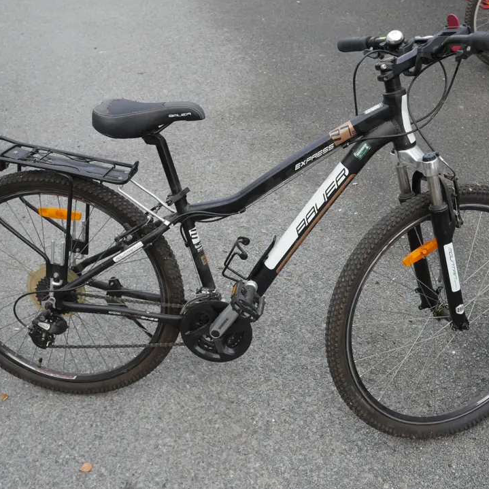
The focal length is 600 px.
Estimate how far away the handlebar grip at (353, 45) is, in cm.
153.2
